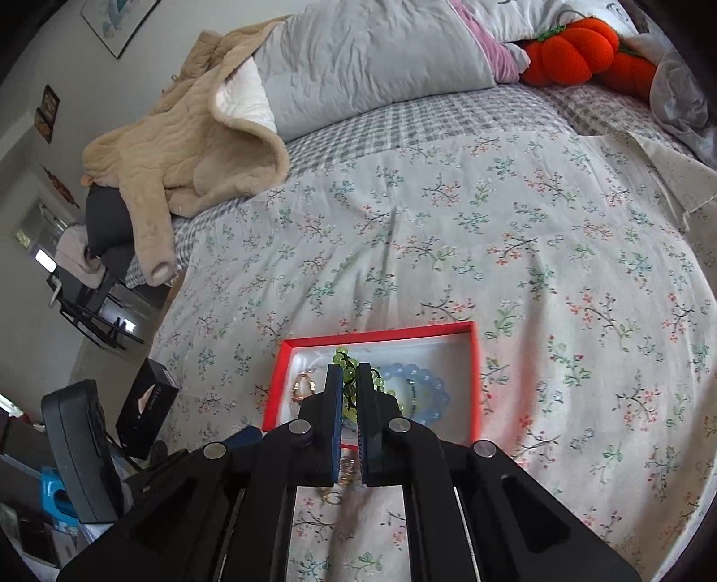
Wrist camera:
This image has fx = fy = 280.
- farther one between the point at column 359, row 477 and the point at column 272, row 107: the point at column 272, row 107
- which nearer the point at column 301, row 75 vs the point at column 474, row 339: the point at column 474, row 339
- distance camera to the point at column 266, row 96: 59.2 cm
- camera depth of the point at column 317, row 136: 63.3 cm
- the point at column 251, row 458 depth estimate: 6.6 cm
